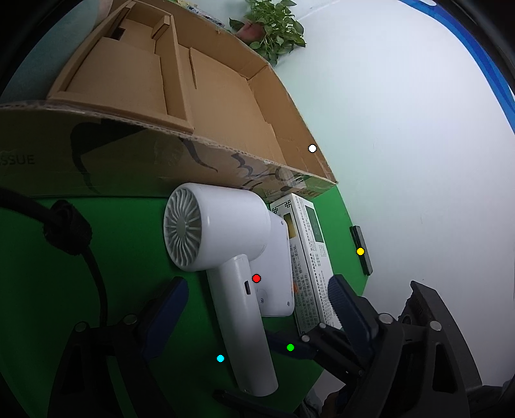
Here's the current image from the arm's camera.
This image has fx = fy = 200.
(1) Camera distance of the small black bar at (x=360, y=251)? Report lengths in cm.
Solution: Relative to the camera, the small black bar at (x=360, y=251) sits at a depth of 57.5 cm.
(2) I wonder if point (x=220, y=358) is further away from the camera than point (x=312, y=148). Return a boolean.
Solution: false
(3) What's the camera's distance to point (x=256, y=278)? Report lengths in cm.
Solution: Looking through the camera, point (x=256, y=278) is about 16.1 cm away.
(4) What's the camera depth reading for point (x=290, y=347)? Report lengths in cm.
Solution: Point (x=290, y=347) is at a depth of 13.8 cm.
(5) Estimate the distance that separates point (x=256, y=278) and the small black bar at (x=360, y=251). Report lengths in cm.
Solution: From point (x=256, y=278) to the small black bar at (x=360, y=251) it is 53.4 cm.
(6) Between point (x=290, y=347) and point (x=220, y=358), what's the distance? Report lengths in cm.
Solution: The Euclidean distance from point (x=290, y=347) to point (x=220, y=358) measures 5.7 cm.
